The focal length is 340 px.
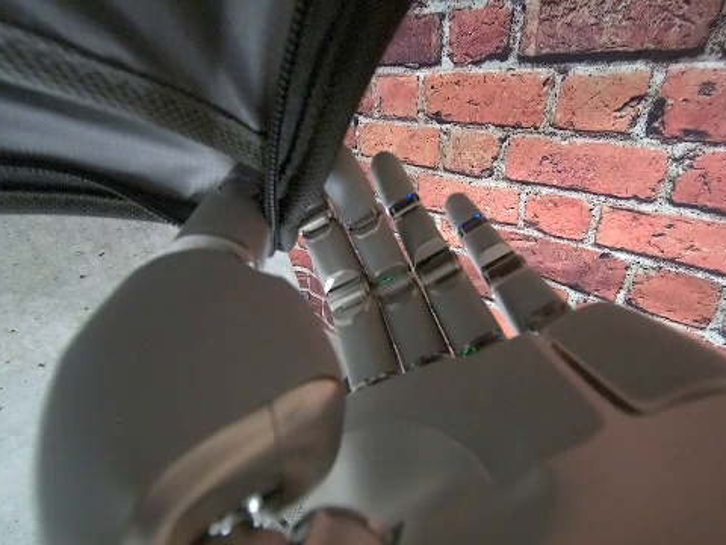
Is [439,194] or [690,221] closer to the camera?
[690,221]

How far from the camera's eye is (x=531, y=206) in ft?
1.564

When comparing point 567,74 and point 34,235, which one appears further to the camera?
point 34,235

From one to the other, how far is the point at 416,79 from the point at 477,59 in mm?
102

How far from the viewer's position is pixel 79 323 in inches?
32.54

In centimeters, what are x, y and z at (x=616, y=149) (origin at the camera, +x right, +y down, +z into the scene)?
(29.8, -13.3, 37.6)

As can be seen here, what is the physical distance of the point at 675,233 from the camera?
14.75 inches

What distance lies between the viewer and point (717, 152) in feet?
1.050

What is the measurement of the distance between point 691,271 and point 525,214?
8.07 inches

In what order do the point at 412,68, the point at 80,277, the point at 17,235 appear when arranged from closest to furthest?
1. the point at 412,68
2. the point at 17,235
3. the point at 80,277

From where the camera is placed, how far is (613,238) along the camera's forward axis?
0.423 meters

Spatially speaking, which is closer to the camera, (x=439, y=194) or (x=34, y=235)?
(x=439, y=194)

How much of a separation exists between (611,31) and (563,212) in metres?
0.192

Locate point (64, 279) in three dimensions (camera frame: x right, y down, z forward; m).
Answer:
(-0.644, 0.015, 0.783)

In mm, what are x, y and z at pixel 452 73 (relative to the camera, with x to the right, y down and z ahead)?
(131, -262, 481)

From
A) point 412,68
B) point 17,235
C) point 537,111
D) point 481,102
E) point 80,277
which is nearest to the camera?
point 537,111

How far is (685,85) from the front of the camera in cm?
31.7

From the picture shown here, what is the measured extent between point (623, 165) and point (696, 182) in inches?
2.76

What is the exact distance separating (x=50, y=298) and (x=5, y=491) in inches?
16.60

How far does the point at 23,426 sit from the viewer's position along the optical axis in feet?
2.632

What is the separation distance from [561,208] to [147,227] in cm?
90.8

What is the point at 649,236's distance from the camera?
39.5 cm

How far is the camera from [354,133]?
661 mm
